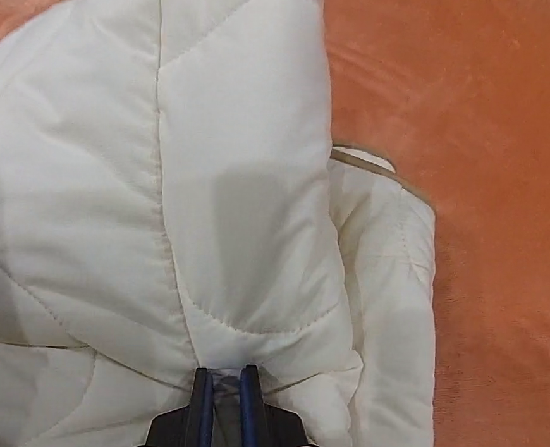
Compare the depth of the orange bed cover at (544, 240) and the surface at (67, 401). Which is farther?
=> The orange bed cover at (544, 240).
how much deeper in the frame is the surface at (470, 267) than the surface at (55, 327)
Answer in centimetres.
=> About 8.0 cm.
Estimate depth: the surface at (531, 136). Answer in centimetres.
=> About 24.6 cm.
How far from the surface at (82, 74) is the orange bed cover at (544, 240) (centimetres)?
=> About 24.8 cm.
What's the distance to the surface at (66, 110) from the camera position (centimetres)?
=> About 10.7 cm.
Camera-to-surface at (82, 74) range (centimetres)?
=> About 10.8 cm.
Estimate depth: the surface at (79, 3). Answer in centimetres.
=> About 12.5 cm.
